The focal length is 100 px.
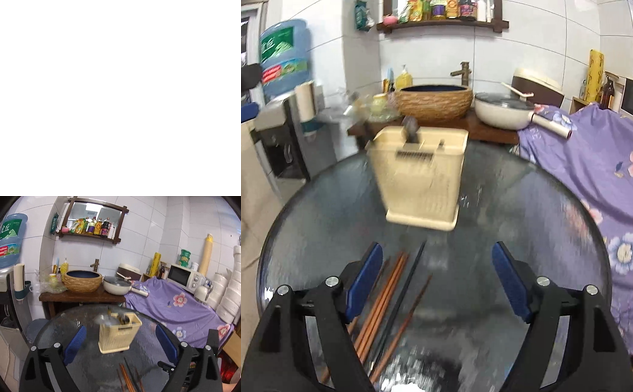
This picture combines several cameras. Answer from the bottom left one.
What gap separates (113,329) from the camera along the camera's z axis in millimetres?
287

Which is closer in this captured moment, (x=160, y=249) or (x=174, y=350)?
(x=174, y=350)

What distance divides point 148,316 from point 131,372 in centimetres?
48.0

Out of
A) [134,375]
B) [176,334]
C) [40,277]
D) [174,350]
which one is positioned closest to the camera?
[174,350]

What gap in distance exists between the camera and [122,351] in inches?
14.53

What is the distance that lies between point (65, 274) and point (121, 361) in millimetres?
810

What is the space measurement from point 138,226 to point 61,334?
4.833 ft

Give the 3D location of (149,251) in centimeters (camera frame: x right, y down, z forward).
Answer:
(44.6, -66.4, 134.5)

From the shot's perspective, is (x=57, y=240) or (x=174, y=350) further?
(x=57, y=240)

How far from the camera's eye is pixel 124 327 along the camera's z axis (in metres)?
0.303

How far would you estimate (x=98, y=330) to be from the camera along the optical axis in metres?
0.462

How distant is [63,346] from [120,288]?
2.634 ft

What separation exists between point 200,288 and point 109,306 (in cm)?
88.0

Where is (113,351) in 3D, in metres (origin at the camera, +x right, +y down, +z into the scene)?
(-0.031, 0.245, 0.353)

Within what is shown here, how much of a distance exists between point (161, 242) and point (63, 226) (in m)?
1.442

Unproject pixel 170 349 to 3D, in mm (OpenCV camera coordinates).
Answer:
(48, 52, 71)

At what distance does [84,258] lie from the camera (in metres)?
1.039

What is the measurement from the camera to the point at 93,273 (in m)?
1.018

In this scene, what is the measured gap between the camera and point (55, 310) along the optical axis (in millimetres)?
712

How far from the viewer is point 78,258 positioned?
0.999m

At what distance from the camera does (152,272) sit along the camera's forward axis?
1.303 m

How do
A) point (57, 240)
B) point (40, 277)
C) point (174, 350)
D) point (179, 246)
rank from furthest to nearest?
point (179, 246), point (57, 240), point (40, 277), point (174, 350)

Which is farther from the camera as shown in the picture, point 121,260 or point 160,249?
point 160,249
